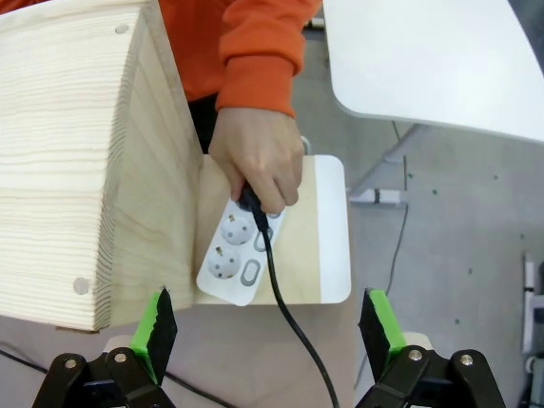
In camera coordinates, pixel (25, 132) has a depth of 5.8 inches.
From the camera's viewpoint, the farther of pixel (208, 186) and the white side table at (431, 53) is the white side table at (431, 53).
The distance from the camera to the power strip at (226, 258) is 15.3 inches.
Measured point to point, the white side table at (431, 53) and the power strip at (226, 258) are 22.8 inches apart.
The distance between the lens and pixel (491, 323) is 52.9 inches.
Relative to the camera, pixel (134, 296) sits at a depth of 7.4 inches.
